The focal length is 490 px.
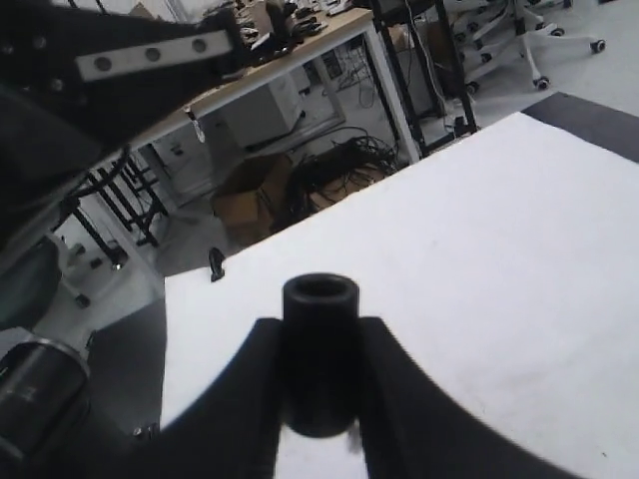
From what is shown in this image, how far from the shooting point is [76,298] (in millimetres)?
2428

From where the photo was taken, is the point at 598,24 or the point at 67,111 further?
the point at 598,24

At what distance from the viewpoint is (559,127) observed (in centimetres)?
66.6

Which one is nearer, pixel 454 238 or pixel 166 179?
pixel 454 238

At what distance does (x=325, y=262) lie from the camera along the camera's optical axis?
0.635m

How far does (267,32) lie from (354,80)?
64.38 inches

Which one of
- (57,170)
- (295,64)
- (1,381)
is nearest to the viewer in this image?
(57,170)

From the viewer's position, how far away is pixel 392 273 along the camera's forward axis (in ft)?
1.850

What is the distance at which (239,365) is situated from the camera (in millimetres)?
91

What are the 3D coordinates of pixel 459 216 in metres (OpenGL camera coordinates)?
(0.170, 0.001, -0.600)

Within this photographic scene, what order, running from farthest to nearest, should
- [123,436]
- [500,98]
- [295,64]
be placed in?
1. [500,98]
2. [295,64]
3. [123,436]

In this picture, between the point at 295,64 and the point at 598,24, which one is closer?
the point at 295,64

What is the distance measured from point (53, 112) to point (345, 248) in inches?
20.59

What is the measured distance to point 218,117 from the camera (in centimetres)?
365.8

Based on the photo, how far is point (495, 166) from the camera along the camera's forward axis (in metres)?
0.654

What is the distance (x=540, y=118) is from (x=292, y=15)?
1394 mm

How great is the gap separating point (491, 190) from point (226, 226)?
171.0 centimetres

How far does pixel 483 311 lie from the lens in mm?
467

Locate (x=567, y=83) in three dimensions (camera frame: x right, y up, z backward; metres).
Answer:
(1.111, 0.604, -2.223)

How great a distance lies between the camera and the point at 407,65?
234.5 cm

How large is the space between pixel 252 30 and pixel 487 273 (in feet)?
6.185

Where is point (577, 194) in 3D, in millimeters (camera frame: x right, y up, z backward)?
(284, 26, -546)

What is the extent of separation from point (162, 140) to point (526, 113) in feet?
11.277
